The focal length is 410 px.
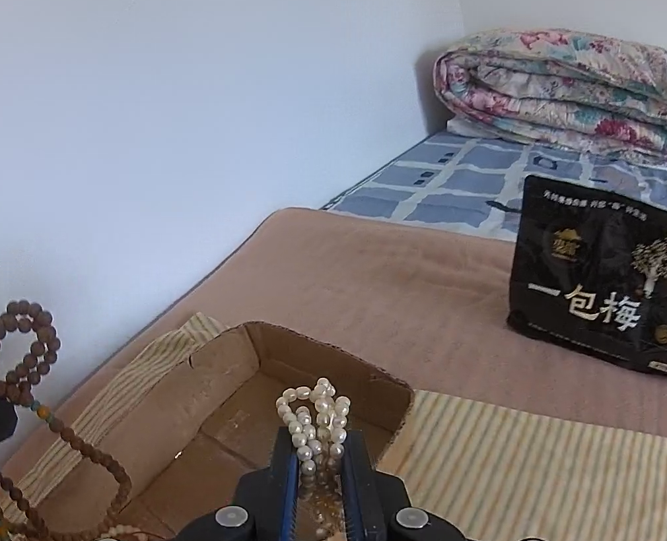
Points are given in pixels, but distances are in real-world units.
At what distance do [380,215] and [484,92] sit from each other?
1.874ft

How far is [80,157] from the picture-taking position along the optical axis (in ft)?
1.210

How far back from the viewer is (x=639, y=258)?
27.8cm

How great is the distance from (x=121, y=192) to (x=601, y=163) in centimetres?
98.3

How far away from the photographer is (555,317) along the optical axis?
1.094 feet

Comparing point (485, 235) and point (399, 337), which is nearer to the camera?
point (399, 337)

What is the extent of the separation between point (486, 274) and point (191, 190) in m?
0.383

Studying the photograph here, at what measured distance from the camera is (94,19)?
334mm

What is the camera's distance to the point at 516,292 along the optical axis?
0.350 metres

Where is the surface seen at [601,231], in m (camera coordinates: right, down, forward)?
(0.230, -0.042, 0.294)

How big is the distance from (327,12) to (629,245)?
65.0cm

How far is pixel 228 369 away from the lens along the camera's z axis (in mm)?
331

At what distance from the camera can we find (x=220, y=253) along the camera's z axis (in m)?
0.570

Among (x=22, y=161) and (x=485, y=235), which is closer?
(x=22, y=161)

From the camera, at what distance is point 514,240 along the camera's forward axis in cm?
52.9

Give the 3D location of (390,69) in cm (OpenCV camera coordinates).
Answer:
(13.9, -48.4, 88.1)

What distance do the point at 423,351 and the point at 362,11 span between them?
746 mm

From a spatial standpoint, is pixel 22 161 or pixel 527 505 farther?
pixel 22 161

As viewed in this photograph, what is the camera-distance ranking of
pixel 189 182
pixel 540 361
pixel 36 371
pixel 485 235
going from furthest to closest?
pixel 485 235, pixel 189 182, pixel 540 361, pixel 36 371

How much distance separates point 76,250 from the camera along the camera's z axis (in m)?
0.385

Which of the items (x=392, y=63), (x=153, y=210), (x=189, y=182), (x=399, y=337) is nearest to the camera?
(x=399, y=337)

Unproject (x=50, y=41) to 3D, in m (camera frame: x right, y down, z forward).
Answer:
(-0.286, -0.259, 0.300)

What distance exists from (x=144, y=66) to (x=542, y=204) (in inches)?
17.83
